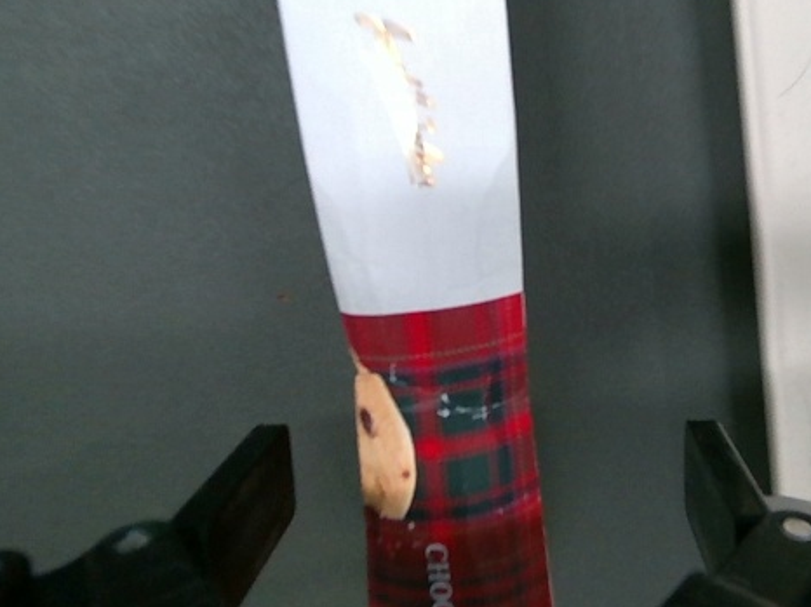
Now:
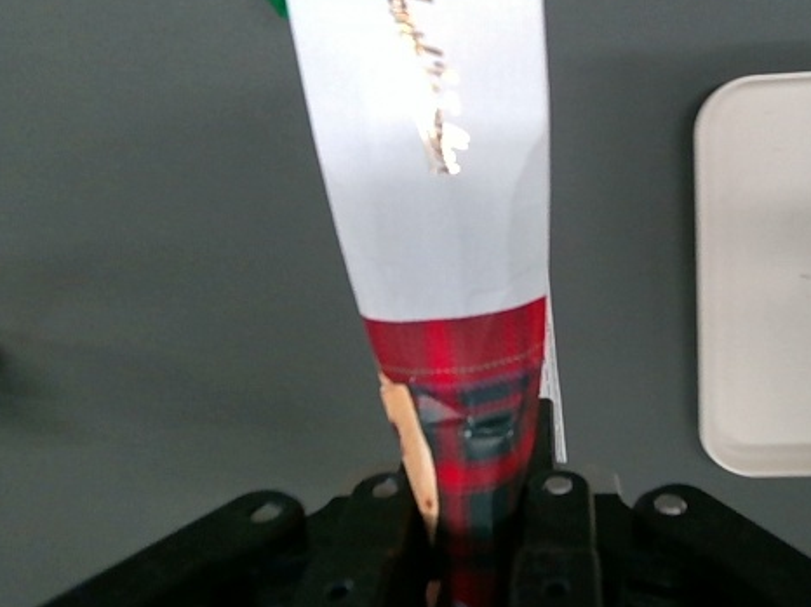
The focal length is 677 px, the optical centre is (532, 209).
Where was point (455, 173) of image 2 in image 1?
moved
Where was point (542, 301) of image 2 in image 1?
moved
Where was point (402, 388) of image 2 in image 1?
moved
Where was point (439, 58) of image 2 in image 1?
moved
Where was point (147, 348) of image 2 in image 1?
out of view
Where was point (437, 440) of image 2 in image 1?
on the gripper
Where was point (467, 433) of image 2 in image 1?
moved
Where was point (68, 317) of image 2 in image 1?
out of view
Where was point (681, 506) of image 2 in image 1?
on the gripper
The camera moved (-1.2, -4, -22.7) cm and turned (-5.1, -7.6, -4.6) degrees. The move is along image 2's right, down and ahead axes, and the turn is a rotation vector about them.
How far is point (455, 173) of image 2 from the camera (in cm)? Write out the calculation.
Match in image 1: it moved, so can't triangulate
Depth ~ 11.4 cm
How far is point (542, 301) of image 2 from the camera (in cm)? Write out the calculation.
Match in image 1: it moved, so can't triangulate
Depth ~ 12.3 cm
